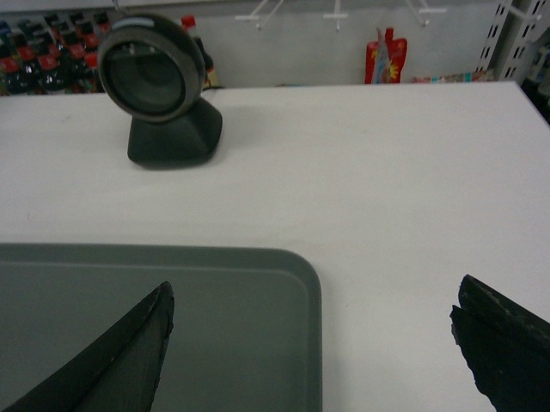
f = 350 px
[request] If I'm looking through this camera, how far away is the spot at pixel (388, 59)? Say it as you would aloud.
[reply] thirty-two inches
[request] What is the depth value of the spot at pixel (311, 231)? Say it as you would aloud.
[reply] twelve inches
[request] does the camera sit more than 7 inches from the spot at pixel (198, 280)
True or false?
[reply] true
